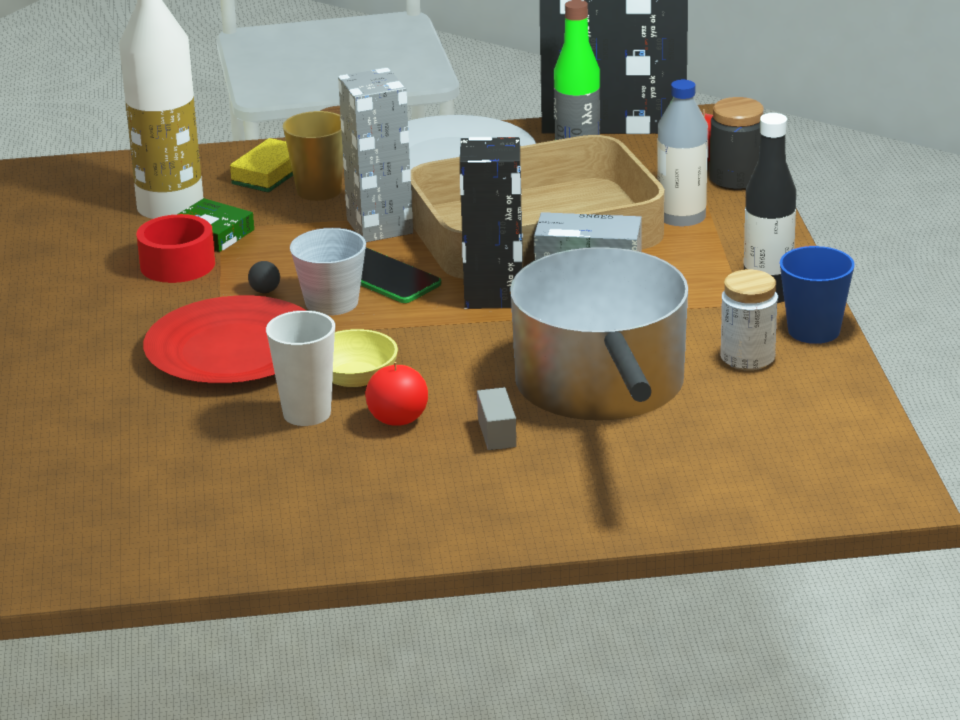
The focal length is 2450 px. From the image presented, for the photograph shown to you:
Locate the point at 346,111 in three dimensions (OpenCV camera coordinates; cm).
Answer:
(-16.8, -31.2, 307.0)

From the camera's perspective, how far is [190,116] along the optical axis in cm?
314.8

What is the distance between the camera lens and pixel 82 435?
2734 millimetres

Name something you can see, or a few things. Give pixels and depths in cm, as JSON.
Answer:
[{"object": "plate", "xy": [216, 339], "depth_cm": 290.6}]

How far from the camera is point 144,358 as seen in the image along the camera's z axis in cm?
288.0

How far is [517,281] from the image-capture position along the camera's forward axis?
9.143 feet

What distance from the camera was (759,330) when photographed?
9.134 feet

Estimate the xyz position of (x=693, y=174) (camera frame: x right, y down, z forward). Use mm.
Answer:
(271, -235, 3101)

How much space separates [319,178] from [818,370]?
76.1 centimetres

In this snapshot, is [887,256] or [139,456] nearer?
[139,456]

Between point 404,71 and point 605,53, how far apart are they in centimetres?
150.4

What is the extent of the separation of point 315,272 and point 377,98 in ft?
0.84

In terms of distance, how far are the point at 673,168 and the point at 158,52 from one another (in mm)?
666

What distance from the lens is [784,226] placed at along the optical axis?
290.2cm

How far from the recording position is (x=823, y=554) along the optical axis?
8.292 ft

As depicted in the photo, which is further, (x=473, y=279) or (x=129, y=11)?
(x=129, y=11)

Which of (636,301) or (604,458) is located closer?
(604,458)

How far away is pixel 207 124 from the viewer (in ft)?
18.72
